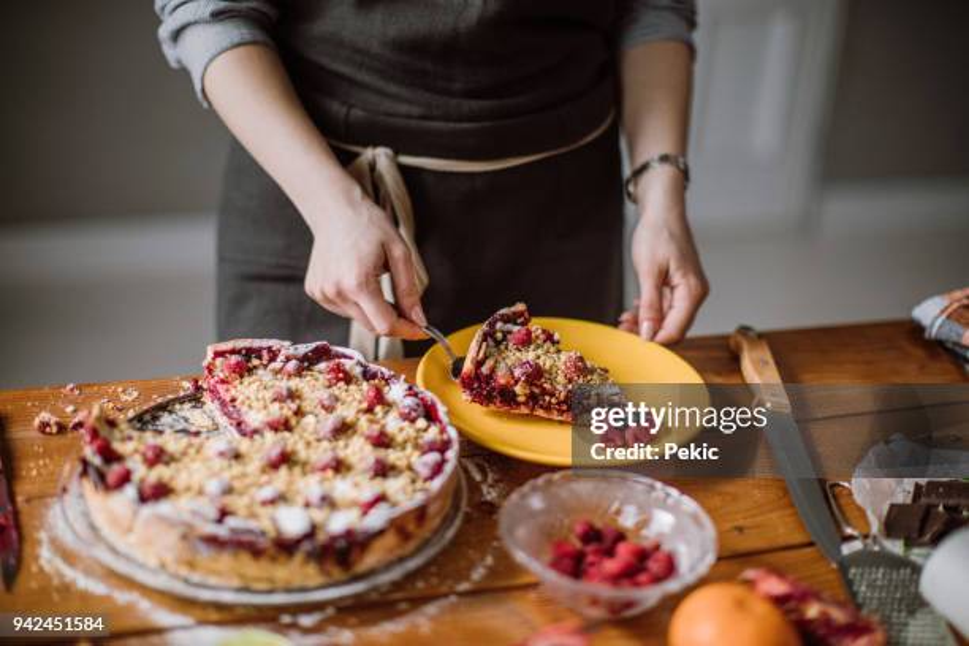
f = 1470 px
Question: Determine the length of the glass bowl near 615,509. Reply in plain English.
Answer: The span of the glass bowl near 615,509 along its longest direction is 14.5 cm.

Question: How far off is the pie crust near 277,471 from whoever took this picture? Reply in plain English.
Answer: The estimated depth of the pie crust near 277,471 from the camera is 95.8 cm.

Question: Range to the knife near 787,440? Reply in plain English.
Answer: The range from the camera to the knife near 787,440 is 108.5 cm.

